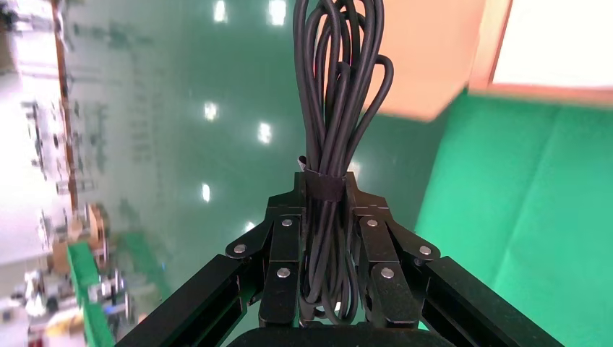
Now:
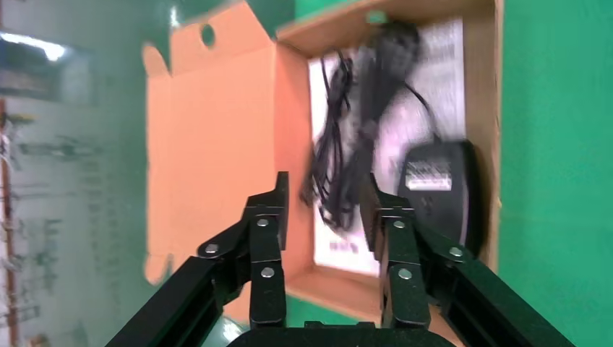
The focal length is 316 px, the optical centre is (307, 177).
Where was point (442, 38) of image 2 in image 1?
out of view
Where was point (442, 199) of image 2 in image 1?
out of view
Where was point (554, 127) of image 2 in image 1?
out of view
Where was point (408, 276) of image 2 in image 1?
on the gripper
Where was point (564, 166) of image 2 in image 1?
out of view
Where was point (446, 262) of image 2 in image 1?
on the gripper
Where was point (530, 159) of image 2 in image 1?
out of view
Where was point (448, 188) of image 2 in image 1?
out of view
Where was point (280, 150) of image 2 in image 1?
out of view
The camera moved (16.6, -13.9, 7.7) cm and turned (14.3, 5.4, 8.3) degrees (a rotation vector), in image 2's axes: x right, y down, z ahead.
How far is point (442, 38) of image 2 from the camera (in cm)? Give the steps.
Match in image 1: out of view, so can't triangulate
Depth by eye ≈ 24.3 cm
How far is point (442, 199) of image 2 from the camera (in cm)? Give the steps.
Match in image 1: out of view, so can't triangulate
Depth by eye ≈ 22.0 cm
